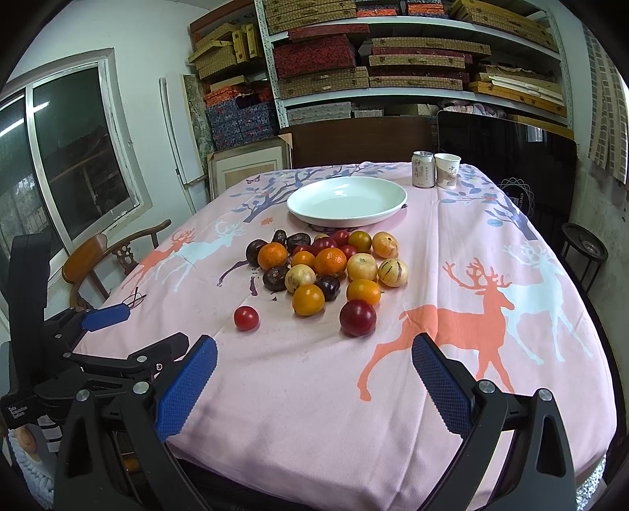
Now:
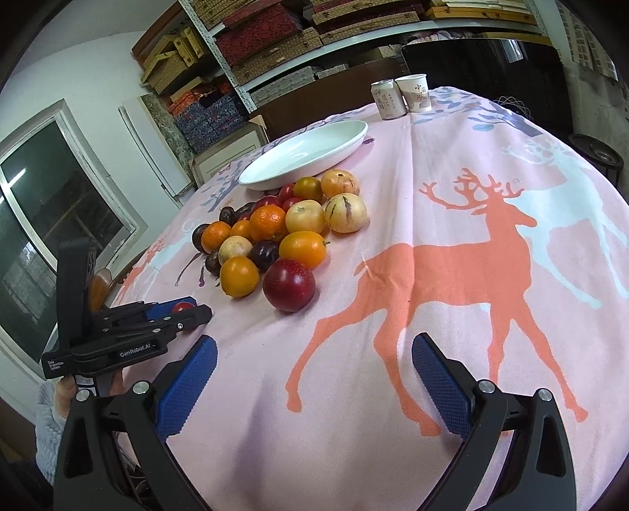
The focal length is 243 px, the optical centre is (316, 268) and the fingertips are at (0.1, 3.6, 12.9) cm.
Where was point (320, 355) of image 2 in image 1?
[379, 367]
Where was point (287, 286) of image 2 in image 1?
[361, 319]
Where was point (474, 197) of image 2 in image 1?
[478, 281]
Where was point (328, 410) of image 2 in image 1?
[389, 401]
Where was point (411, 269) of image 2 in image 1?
[436, 323]
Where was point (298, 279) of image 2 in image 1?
[369, 315]
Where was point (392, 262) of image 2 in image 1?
[425, 316]
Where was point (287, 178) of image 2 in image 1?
[337, 222]
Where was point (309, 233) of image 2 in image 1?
[370, 282]
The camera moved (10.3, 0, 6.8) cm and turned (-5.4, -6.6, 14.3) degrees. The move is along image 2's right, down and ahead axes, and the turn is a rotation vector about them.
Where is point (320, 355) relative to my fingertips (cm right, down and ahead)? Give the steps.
In image 1: (379, 367)
Lens distortion: too large to triangulate
Estimated depth ≈ 14.5 cm
Right of the camera ≈ 0.3 cm
Down from the camera ≈ 5.4 cm
Offset = (right, down, depth) - fingertips = (0.3, 5.4, 14.5) - (0.1, 3.6, 12.9) = (0.2, 1.8, 1.6) cm
Between the fingers? no
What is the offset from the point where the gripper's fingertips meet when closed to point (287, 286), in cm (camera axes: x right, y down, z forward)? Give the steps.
In image 1: (361, 319)
Lens distortion: small
Without the rotation = (361, 319) rotated by (5.4, 6.6, -14.3) degrees = (398, 281)
Parallax in x = 398 - 287 = 111 px
Pixels from centre = 398 - 316 = 82 px
Depth = (focal length × move right - pixels from centre × move ahead) / parallax = (243 × 10.3 - 82 × 6.8) / 111 = (2502.9 - 557.6) / 111 = 1945.3 / 111 = 17.5 cm
Right of the camera = (x - centre x) × depth / focal length = (287 - 316) × 17.5 / 243 = -2.1 cm
Down from the camera = (y - centre y) × depth / focal length = (286 - 268) × 17.5 / 243 = 1.3 cm
Offset = (right, down, depth) - fingertips = (-2.1, 1.3, 17.5) - (0.1, 3.6, 12.9) = (-2.2, -2.3, 4.6) cm
Between the fingers? no
